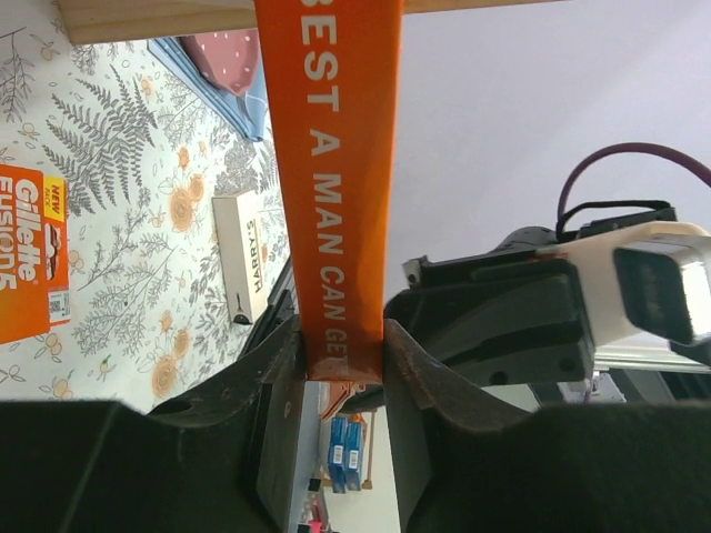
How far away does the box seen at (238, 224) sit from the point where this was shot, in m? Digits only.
0.53
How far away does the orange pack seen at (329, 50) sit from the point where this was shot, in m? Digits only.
0.08
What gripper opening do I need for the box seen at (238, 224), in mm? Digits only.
54
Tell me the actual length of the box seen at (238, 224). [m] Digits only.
0.16
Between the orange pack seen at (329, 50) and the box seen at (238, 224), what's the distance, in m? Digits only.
0.47
